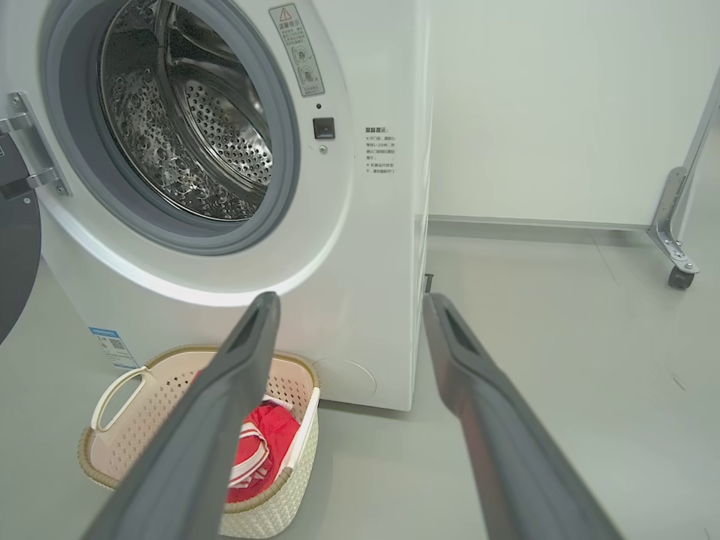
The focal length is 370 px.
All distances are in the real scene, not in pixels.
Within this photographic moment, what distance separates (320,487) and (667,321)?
722mm

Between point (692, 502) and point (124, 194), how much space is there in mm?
844

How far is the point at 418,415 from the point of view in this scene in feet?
1.88

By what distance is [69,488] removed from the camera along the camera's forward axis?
0.49m

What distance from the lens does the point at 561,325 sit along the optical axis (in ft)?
2.41

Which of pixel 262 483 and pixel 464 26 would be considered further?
pixel 464 26

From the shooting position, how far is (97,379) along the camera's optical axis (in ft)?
2.22

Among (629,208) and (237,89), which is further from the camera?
(629,208)

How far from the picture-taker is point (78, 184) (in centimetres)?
46.2

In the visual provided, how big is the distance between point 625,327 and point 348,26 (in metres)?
0.72

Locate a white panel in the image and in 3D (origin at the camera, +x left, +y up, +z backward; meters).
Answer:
(570,112), at (-0.445, 0.333, -0.826)

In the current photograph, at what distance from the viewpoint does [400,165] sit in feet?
1.19

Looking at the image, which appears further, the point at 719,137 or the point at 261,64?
the point at 719,137

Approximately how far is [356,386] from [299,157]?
0.33 metres

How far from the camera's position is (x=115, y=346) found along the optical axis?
0.61 metres

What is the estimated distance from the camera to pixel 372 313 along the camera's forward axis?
0.46 meters

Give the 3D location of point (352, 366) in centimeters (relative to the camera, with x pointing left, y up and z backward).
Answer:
(1.2, -13.9, -51.6)

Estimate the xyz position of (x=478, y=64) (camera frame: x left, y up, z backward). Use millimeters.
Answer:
(-245, 430, -814)
